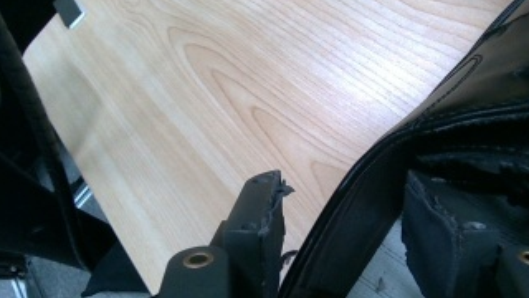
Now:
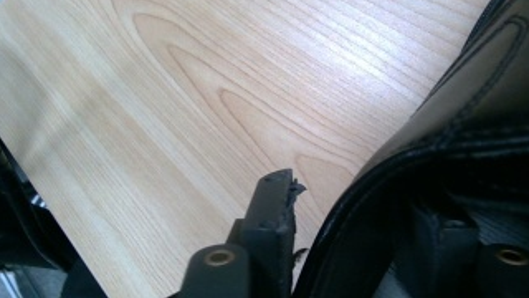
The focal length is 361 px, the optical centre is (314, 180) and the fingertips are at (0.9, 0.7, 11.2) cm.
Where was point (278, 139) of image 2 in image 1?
[298, 149]
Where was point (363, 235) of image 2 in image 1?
[360, 213]
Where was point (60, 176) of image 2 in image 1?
[109, 172]
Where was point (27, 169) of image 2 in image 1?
[80, 164]
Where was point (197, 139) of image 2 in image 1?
[230, 146]
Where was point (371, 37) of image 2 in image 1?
[378, 71]
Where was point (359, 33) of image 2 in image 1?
[369, 68]
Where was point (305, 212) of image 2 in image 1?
[316, 209]
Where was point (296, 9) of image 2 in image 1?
[320, 47]
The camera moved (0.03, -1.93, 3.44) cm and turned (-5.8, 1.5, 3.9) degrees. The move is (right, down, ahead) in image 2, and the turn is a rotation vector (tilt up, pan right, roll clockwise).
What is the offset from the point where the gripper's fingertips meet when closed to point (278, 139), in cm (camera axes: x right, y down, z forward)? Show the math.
Same point in image 1: (298, 149)
Lens distortion: small
With the camera's turn undone = (298, 149) rotated by (5.8, -1.5, -3.9) degrees = (285, 113)
Parallax in y = 113 - 139 = -26 px
Pixels from centre = 113 - 180 = -67 px
Depth = (focal length · move down - pixels from centre · move ahead) / parallax = (361 · (-1.93) - (-67) · 3.44) / (-26) = (-696.73 - (-230.48)) / (-26) = -466.25 / (-26) = 17.9 cm
Right of the camera = (x - centre x) · depth / focal length = (278 - 314) · 17.9 / 361 = -1.8 cm
Down from the camera = (y - centre y) · depth / focal length = (139 - 180) · 17.9 / 361 = -2.0 cm
From the fingertips = (right, down, depth) - fingertips = (-1.8, -2.0, 17.9) - (0.9, 0.7, 11.2) = (-2.7, -2.7, 6.7) cm
Is that point where the fingertips would close? no
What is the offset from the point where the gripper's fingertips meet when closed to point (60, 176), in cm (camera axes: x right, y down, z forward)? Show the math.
Same point in image 1: (109, 172)
Lens distortion: small
With the camera's turn undone = (109, 172) rotated by (5.8, -1.5, -3.9) degrees = (94, 149)
Parallax in x = 94 - 60 = 34 px
Pixels from centre = 94 - 314 = -220 px
Depth = (focal length · move right - pixels from centre · move ahead) / parallax = (361 · 0.03 - (-220) · 3.44) / 34 = (10.83 - (-756.8)) / 34 = 767.63 / 34 = 22.6 cm
Right of the camera ≈ -16.1 cm
Down from the camera ≈ -0.2 cm
From the fingertips = (right, down, depth) - fingertips = (-16.1, -0.2, 22.6) - (0.9, 0.7, 11.2) = (-17.0, -0.9, 11.4) cm
Is that point where the fingertips would close? no
